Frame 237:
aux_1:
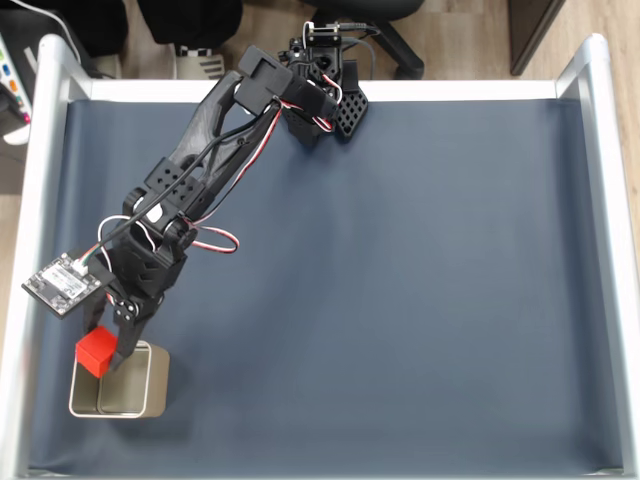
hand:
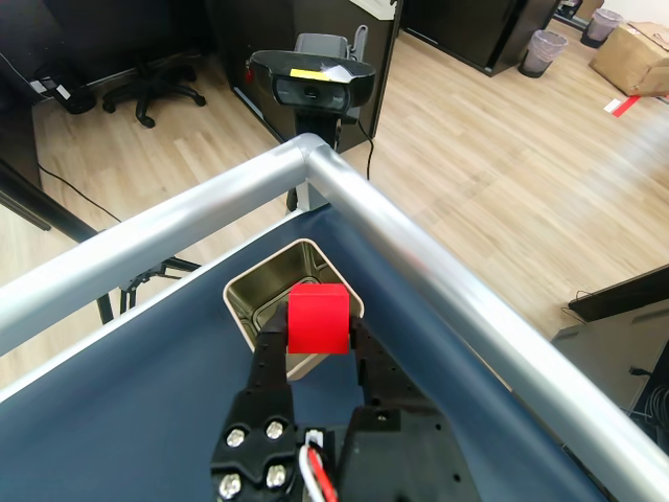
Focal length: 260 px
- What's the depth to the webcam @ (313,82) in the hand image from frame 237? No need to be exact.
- 7 inches
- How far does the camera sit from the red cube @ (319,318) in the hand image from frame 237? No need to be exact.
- 5 inches
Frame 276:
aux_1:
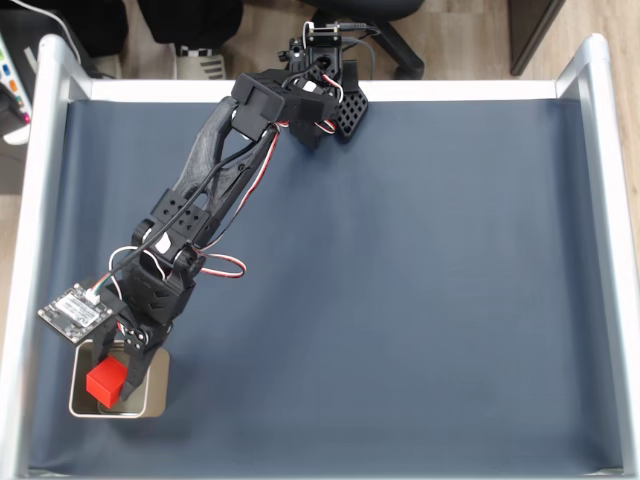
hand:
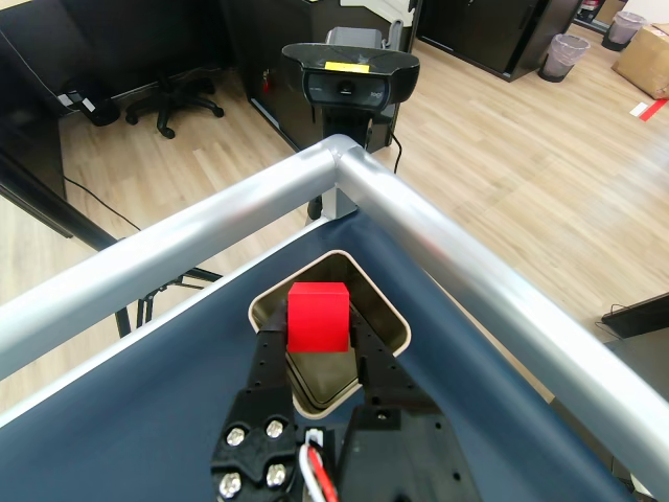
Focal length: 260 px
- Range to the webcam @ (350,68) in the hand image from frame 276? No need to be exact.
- 6 inches
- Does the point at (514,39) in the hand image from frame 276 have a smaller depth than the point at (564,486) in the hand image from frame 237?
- No
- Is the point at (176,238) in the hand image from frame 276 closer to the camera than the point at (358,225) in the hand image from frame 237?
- Yes
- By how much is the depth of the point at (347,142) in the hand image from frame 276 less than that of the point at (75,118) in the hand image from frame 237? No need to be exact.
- 51 inches
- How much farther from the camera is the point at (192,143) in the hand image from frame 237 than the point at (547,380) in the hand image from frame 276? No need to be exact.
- 49 inches
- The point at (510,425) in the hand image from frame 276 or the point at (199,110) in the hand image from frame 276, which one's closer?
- The point at (510,425) in the hand image from frame 276
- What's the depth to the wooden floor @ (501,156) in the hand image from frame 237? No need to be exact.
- 57 inches
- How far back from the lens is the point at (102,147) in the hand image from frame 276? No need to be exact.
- 58 inches
